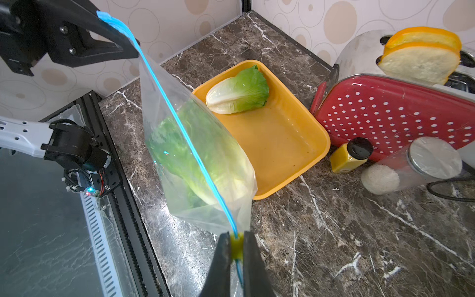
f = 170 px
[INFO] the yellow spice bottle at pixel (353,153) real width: 55 millimetres
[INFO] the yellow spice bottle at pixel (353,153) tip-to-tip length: 97 millimetres
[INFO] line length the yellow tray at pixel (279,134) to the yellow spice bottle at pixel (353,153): 185 millimetres
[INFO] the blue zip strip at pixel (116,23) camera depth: 179 millimetres
